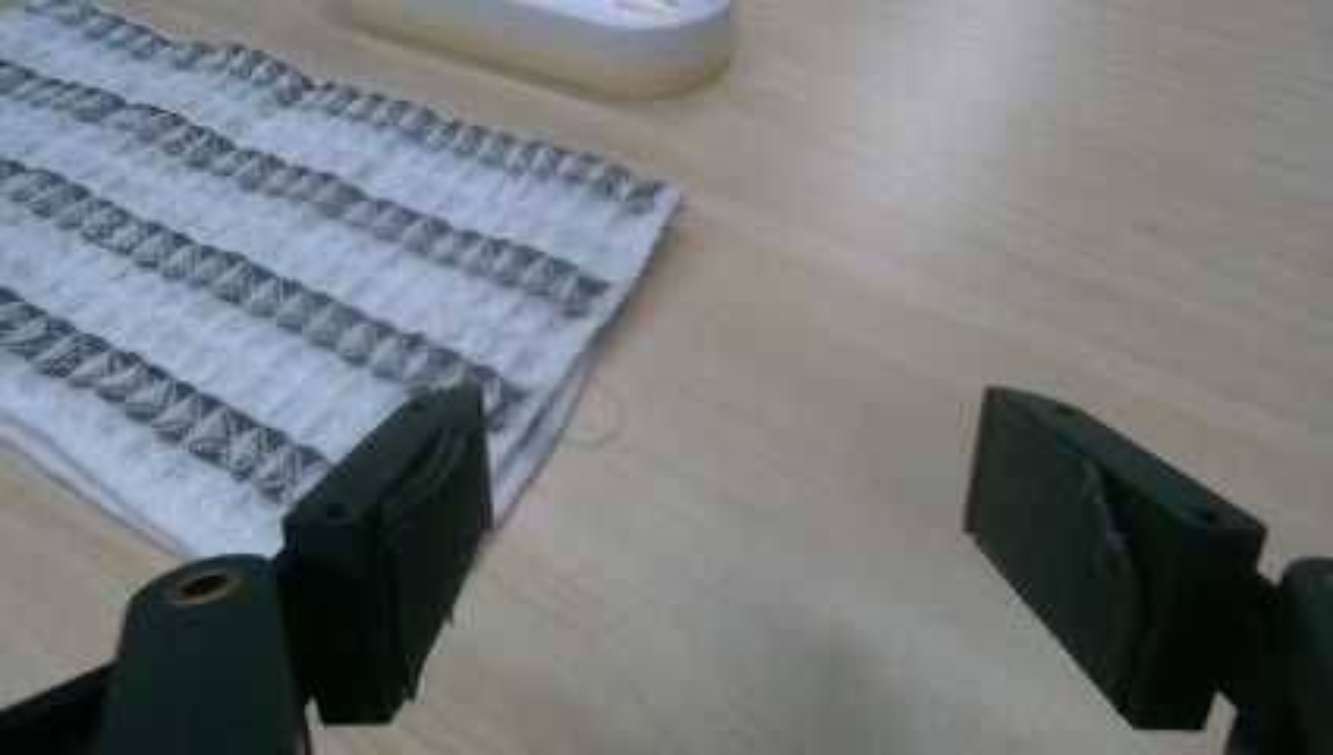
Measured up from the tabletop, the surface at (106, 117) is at 0.0 in.
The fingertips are 1.6 in off the tabletop.
